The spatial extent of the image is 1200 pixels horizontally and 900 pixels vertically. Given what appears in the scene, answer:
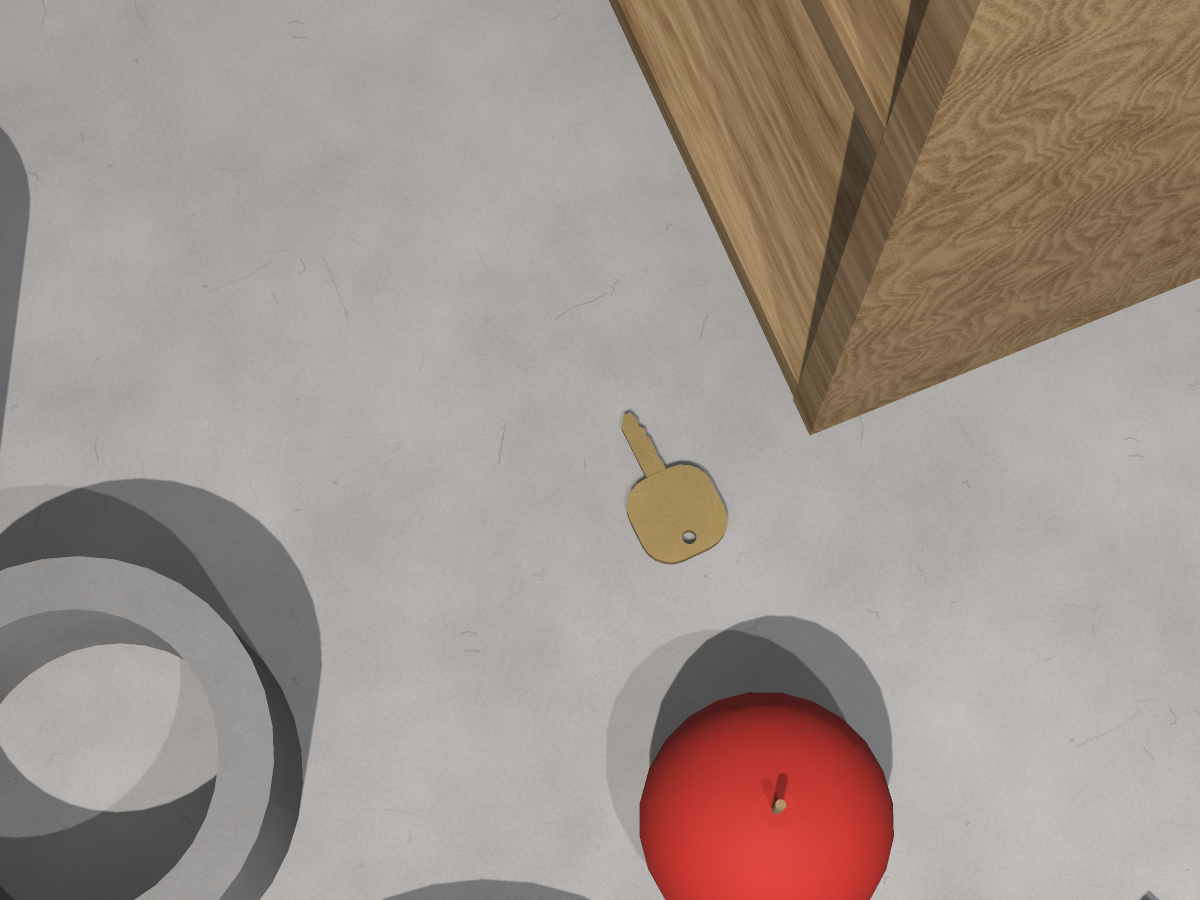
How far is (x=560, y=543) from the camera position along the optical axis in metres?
0.524

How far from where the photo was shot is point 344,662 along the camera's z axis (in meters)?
0.514

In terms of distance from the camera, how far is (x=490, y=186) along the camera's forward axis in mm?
553

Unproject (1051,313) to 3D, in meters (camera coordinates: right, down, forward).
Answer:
(0.123, -0.037, 0.513)

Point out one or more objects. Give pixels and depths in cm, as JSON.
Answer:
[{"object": "key", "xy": [671, 503], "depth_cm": 52.4}]

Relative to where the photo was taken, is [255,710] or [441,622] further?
[441,622]

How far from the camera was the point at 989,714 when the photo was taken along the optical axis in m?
0.511

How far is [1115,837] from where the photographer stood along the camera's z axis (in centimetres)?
50.2

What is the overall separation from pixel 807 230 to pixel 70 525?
0.223 meters

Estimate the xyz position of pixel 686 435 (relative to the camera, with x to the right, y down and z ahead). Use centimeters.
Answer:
(2.4, -0.4, 53.3)

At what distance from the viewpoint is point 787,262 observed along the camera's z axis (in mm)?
535

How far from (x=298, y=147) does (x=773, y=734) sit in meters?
0.229

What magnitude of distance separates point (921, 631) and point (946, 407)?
0.214 feet

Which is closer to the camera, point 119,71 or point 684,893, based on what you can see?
point 684,893

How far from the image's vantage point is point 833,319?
460mm

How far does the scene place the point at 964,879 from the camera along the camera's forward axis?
0.499 meters

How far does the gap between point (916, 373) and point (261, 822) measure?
0.210 metres
